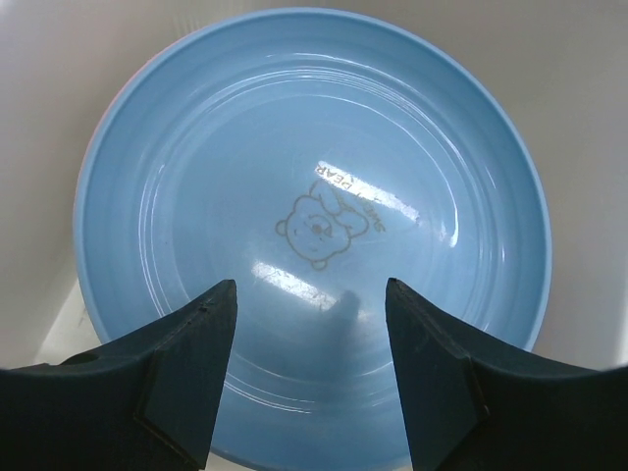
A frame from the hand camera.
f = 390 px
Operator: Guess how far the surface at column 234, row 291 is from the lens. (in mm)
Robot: Around 143 millimeters.
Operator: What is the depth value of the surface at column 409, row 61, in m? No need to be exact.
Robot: Around 0.19 meters.
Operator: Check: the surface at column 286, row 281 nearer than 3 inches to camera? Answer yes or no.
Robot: No.
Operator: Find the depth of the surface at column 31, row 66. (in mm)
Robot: Around 149 millimeters.
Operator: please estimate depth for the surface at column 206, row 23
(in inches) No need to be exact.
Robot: Around 10 inches.
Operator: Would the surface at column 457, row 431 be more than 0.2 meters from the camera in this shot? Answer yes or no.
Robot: No.
